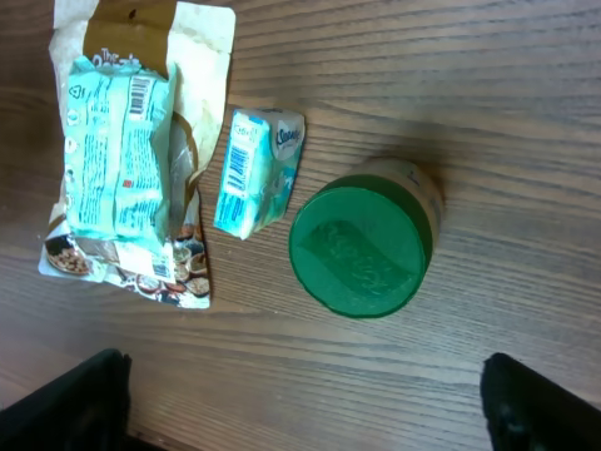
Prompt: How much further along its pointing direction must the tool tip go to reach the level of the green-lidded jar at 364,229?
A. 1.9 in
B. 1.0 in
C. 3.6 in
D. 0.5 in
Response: C.

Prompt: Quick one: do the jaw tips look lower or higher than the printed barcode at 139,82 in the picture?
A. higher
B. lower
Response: B.

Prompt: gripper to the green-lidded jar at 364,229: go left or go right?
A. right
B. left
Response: A.

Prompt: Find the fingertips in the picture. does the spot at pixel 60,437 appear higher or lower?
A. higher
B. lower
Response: B.

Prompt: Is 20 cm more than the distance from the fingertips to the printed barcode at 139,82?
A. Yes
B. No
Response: B.

